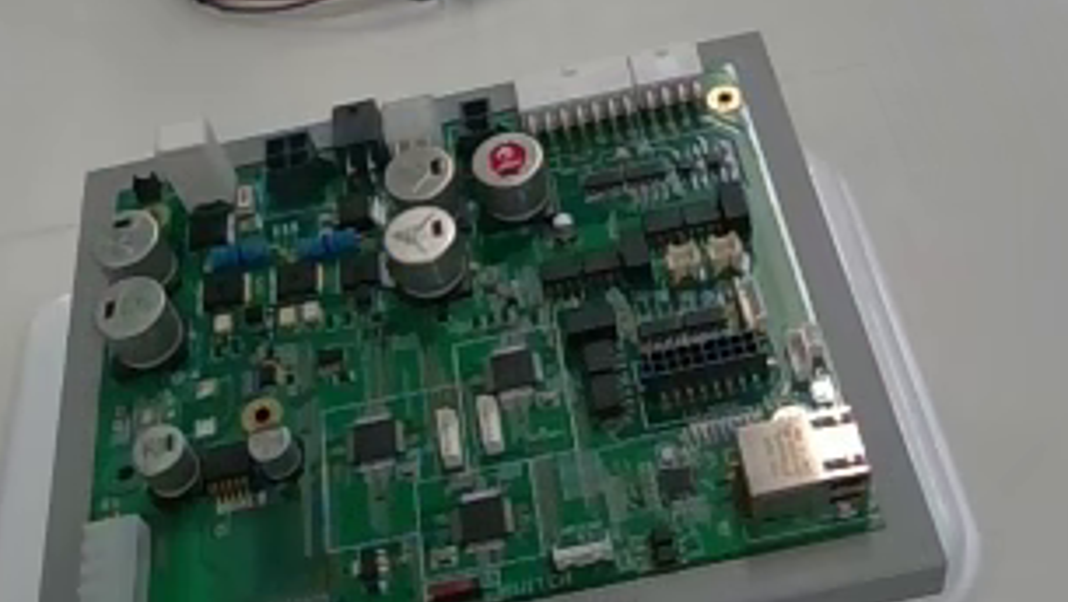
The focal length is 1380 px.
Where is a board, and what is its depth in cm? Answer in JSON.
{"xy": [646, 365], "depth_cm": 30.8}
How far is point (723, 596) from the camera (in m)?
0.280
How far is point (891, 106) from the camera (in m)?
0.547
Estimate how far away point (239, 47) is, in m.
0.629
